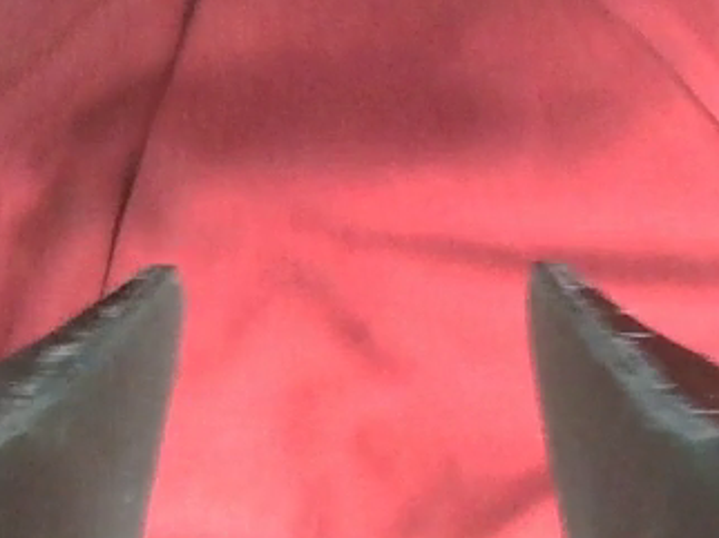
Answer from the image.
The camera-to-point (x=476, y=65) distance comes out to 15.8 cm.
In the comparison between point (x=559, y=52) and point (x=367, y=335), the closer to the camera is point (x=559, y=52).
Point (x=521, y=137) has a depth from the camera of 16.8 cm.
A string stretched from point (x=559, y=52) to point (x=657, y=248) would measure 5.6 cm.
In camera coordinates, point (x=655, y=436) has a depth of 8.9 cm.
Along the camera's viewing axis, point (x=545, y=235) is 18.3 cm out.
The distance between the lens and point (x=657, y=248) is 19.1 cm.
